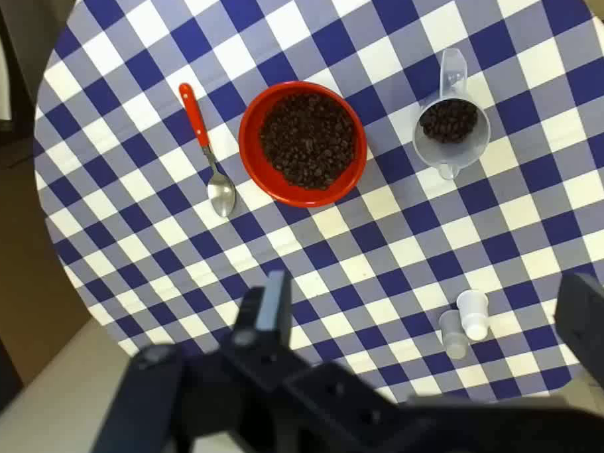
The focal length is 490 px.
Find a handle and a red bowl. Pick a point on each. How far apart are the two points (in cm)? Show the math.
Handle: pixel (189, 103), depth ~ 64.6 cm
Red bowl: pixel (302, 197), depth ~ 63.8 cm
Difference across the image ~ 19.6 cm
Depth difference = 64.6 - 63.8 = 0.8 cm
Total distance = sqrt(difference across the image**2 + depth difference**2) = sqrt(19.6**2 + 0.8**2) = 19.6 cm
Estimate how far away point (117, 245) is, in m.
0.80
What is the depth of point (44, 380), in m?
1.36
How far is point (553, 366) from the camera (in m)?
0.76
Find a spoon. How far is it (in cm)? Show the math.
Position in the image: (219, 188)
Opposite edges: (194, 93), (227, 216)
Apparent size = sqrt((227 - 194)**2 + (216 - 93)**2) = 127 px
Actual size ~ 18.1 cm
Depth = focal length * actual size / apparent size = 490 * 18.1 / 127 = 69.8 cm
